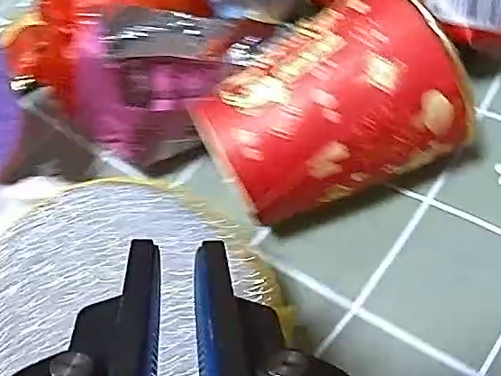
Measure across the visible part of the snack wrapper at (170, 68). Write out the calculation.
Actual size ≈ 6.1 cm
Endpoints: (160, 161), (176, 13)
Size in pixels = √((176 − 160)² + (161 − 13)²) = 149 px
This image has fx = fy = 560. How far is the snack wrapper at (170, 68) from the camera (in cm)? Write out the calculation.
Distance from the camera = focal length × actual size ÷ size in pixels = 560 × 6.1 ÷ 149 = 22.9 cm
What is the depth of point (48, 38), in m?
0.268
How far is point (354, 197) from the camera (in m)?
0.200
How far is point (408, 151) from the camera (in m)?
0.170
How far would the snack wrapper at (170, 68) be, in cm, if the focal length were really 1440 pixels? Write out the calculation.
Distance from the camera = focal length × actual size ÷ size in pixels = 1440 × 6.1 ÷ 149 = 59.0 cm
